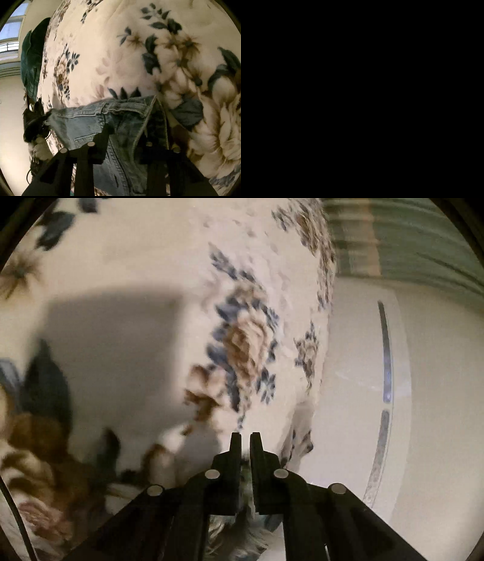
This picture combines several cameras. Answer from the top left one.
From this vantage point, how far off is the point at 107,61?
7 in
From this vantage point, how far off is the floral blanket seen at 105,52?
6 in
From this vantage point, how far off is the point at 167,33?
4 in
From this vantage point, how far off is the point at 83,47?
8 in
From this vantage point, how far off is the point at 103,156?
3 in
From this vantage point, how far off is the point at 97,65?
7 in
